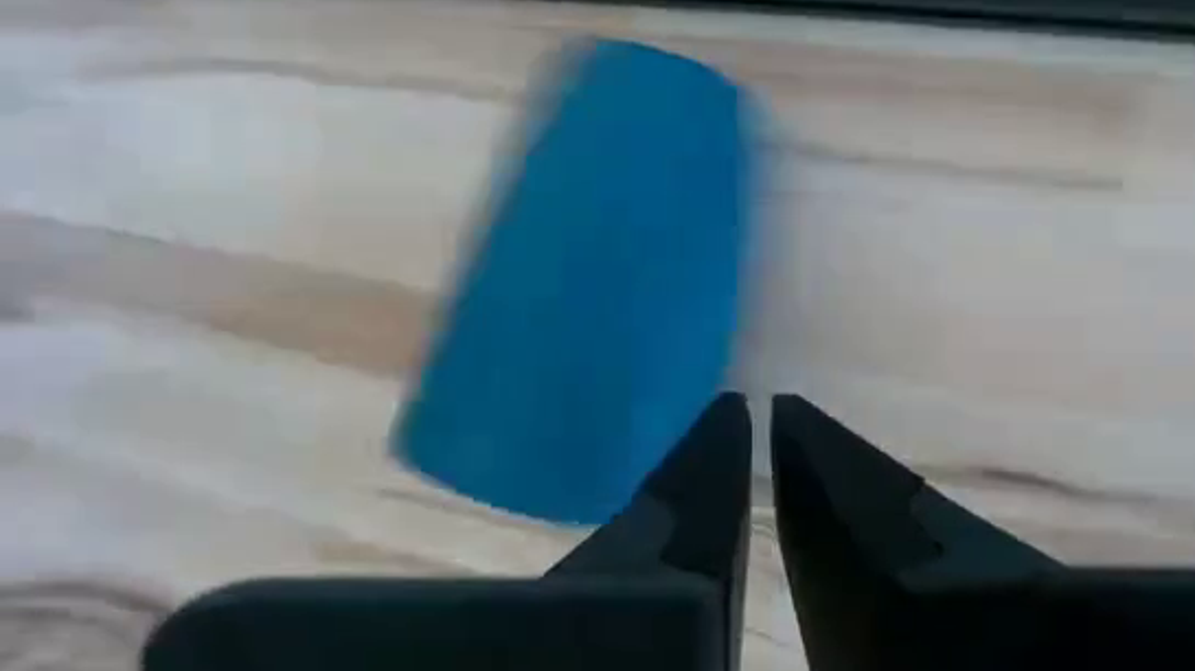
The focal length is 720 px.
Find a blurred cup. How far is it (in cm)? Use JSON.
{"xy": [593, 270], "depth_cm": 16.3}
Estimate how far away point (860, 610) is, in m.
0.068
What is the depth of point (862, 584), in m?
0.067
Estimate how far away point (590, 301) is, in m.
0.162
